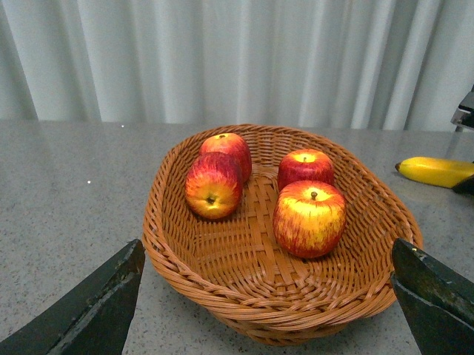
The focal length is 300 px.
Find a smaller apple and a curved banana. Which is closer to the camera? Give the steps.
Smaller apple: pixel (304, 164), depth: about 33.4 cm
Curved banana: pixel (445, 173), depth: about 43.1 cm
Compare the depths: 33.4 < 43.1
Closer to the camera: smaller apple
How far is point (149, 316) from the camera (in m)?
0.239
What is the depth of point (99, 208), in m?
0.372
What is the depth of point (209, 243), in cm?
30.0
